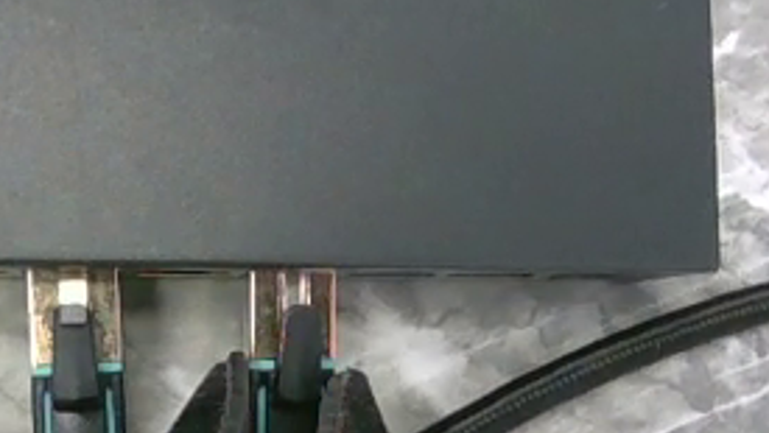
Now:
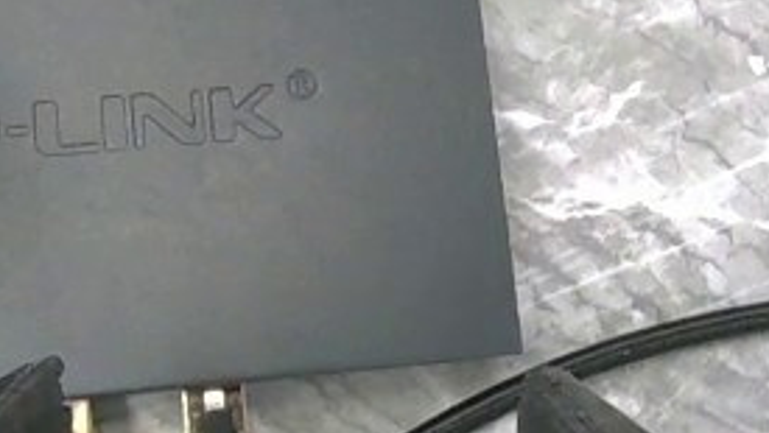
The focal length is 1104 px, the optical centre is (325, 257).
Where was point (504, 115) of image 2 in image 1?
hidden
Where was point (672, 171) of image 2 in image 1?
out of view
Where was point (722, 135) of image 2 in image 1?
out of view
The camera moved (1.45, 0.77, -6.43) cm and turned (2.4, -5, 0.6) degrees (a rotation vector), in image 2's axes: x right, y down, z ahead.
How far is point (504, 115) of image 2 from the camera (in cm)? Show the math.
In image 1: hidden, so can't triangulate
Estimated depth ≈ 23.6 cm
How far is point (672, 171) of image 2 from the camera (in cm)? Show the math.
In image 1: out of view, so can't triangulate
Estimated depth ≈ 23.8 cm
